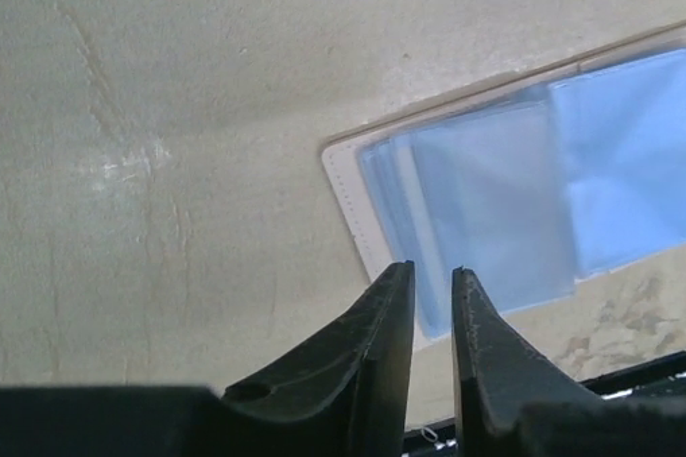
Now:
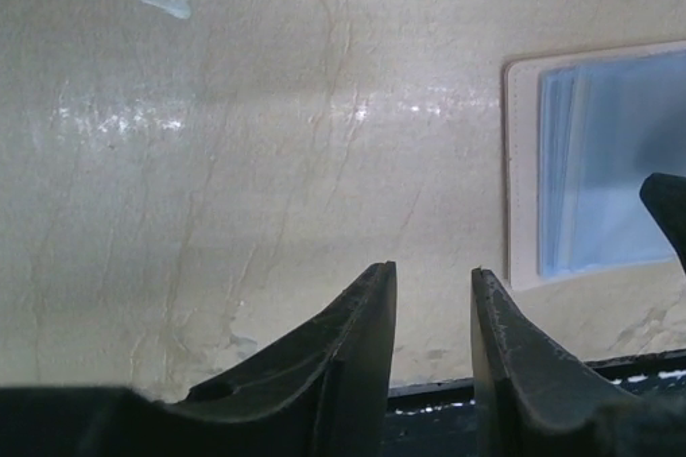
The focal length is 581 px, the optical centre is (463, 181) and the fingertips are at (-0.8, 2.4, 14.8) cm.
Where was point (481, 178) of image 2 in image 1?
[335, 256]
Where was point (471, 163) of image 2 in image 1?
[319, 245]
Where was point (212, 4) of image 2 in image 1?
out of view
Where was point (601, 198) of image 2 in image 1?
[467, 251]
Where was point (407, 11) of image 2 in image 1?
[198, 122]
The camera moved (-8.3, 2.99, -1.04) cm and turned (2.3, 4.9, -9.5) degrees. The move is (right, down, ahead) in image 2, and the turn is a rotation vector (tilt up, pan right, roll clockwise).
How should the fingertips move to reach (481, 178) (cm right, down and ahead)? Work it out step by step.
In image 1: (335, 256)
Lens distortion: small
With the camera's turn undone = (335, 256) rotated by (-2.3, -4.9, 9.5) degrees = (268, 255)
Shift in x = 268 − 481 = -213 px
Pixels from centre = 268 − 463 = -195 px
Depth = (focal length × move right − pixels from centre × move ahead) ÷ shift = (581 × (-8.3) − (-195) × (-1.04)) ÷ (-213) = (-4822.3 − 202.8) ÷ (-213) = -5025.1 ÷ (-213) = 23.6 cm
Right of the camera = (x − centre x) × depth ÷ focal length = (481 − 463) × 23.6 ÷ 581 = 0.7 cm
Down from the camera = (y − centre y) × depth ÷ focal length = (178 − 181) × 23.6 ÷ 581 = -0.1 cm
Offset = (right, down, depth) − fingertips = (0.7, -0.1, 23.6) − (-0.8, 2.4, 14.8) = (1.5, -2.5, 8.8) cm
Between the fingers? no
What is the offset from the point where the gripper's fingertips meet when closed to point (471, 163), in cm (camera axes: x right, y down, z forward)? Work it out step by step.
In image 1: (319, 245)
Lens distortion: small
With the camera's turn undone = (319, 245) rotated by (-2.3, -4.9, 9.5) degrees = (253, 241)
Shift in x = 253 − 471 = -218 px
Pixels from centre = 253 − 463 = -210 px
Depth = (focal length × move right − pixels from centre × move ahead) ÷ shift = (581 × (-8.3) − (-210) × (-1.04)) ÷ (-218) = (-4822.3 − 218.4) ÷ (-218) = -5040.7 ÷ (-218) = 23.1 cm
Right of the camera = (x − centre x) × depth ÷ focal length = (471 − 463) × 23.1 ÷ 581 = 0.3 cm
Down from the camera = (y − centre y) × depth ÷ focal length = (163 − 181) × 23.1 ÷ 581 = -0.7 cm
Offset = (right, down, depth) − fingertips = (0.3, -0.7, 23.1) − (-0.8, 2.4, 14.8) = (1.1, -3.1, 8.3) cm
Between the fingers? no
